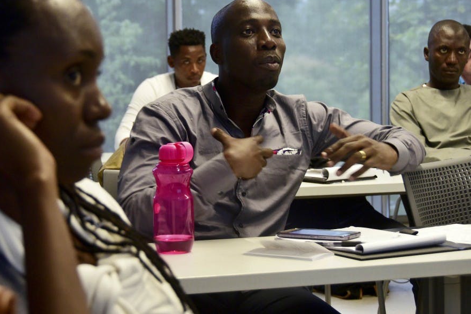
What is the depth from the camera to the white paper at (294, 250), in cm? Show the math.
Edges: (257, 248), (333, 254)
Real size parallel to the image plane ~ 13.9 cm
Size in pixels = sqrt((333 - 257)**2 + (254 - 248)**2) = 76 px
Focal length ~ 1150 px
Distance from the camera = focal length * real size / size in pixels = 1150 * 13.9 / 76 = 210.3 cm
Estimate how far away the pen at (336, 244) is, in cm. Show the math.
Edges: (315, 242), (362, 242)
Real size parallel to the image plane ~ 8.6 cm
Size in pixels = 362 - 315 = 47 px
Distance from the camera = focal length * real size / size in pixels = 1150 * 8.6 / 47 = 210.4 cm
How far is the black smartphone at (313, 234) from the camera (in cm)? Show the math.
Edges: (278, 233), (360, 236)
Real size parallel to the image plane ~ 15.5 cm
Size in pixels = sqrt((360 - 278)**2 + (236 - 233)**2) = 82 px
Distance from the camera = focal length * real size / size in pixels = 1150 * 15.5 / 82 = 217.4 cm
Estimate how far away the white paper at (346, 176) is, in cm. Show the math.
Edges: (304, 176), (376, 170)
Real size parallel to the image plane ~ 18.8 cm
Size in pixels = sqrt((376 - 304)**2 + (176 - 170)**2) = 72 px
Distance from the camera = focal length * real size / size in pixels = 1150 * 18.8 / 72 = 300.3 cm
